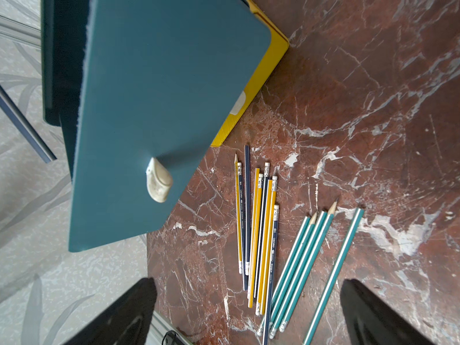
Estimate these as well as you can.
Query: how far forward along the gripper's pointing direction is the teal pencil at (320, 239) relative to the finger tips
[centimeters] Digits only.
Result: 10.7
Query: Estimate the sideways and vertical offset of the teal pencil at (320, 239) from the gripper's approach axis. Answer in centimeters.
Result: right: 8.2, down: 7.4
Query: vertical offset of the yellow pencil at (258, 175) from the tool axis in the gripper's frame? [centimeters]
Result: down: 4.3
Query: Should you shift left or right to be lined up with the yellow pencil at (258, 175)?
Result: right
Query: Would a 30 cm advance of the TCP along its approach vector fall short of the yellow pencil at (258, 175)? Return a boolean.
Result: False
